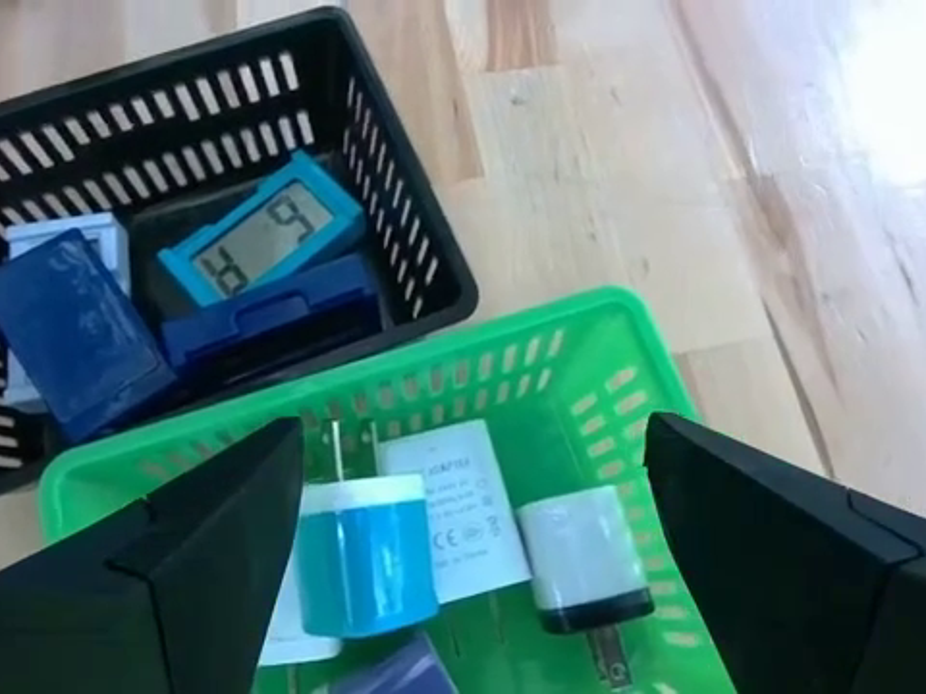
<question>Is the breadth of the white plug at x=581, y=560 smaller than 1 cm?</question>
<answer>no</answer>
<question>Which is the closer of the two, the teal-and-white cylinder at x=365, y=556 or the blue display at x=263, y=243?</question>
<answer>teal-and-white cylinder</answer>
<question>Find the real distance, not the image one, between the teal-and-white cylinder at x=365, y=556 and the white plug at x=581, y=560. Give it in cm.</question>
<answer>5.8</answer>
